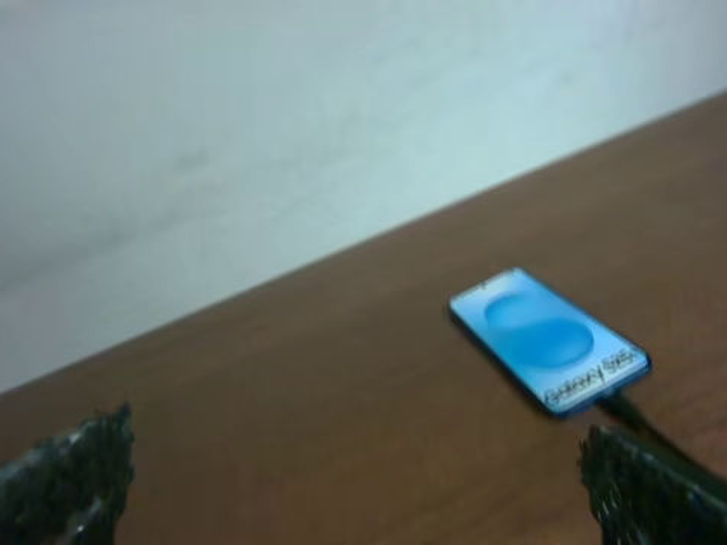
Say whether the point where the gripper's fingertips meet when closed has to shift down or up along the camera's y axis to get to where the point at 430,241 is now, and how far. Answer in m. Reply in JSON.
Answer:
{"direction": "up", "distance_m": 0.070}

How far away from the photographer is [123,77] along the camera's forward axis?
0.50 meters

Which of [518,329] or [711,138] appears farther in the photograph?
[711,138]

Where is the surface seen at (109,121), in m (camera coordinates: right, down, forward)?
(-0.267, -0.158, 0.516)

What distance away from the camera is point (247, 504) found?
33.3 centimetres

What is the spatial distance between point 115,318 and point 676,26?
0.78m

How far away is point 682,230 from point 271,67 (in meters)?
0.43

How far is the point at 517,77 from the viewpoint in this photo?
23.06 inches

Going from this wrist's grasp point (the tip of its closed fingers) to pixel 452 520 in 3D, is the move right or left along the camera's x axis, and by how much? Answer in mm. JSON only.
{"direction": "right", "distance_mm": 50}

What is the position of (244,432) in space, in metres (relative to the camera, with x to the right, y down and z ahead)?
(-0.096, 0.130, 0.399)

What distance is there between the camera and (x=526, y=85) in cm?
59.1

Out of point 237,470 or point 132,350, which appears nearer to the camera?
point 237,470

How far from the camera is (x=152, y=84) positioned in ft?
1.68

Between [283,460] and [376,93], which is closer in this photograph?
[283,460]

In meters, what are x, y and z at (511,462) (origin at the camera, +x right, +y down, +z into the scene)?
(0.088, 0.113, 0.291)

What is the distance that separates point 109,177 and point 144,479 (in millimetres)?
324

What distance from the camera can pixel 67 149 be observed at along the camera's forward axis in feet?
1.70

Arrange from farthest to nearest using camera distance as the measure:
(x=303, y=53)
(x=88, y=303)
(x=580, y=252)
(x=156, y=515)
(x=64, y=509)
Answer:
(x=88, y=303), (x=303, y=53), (x=580, y=252), (x=156, y=515), (x=64, y=509)

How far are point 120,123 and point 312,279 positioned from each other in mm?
267

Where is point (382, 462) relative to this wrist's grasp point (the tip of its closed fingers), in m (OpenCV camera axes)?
(0.013, 0.092, 0.230)

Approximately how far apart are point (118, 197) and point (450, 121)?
1.287ft

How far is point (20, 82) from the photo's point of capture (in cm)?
48.6

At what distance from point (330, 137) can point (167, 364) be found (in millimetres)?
314

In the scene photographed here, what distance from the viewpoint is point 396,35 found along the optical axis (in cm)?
53.9

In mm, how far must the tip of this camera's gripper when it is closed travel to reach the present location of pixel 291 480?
271

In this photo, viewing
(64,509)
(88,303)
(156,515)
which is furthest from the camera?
(88,303)

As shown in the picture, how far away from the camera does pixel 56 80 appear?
49.2 centimetres
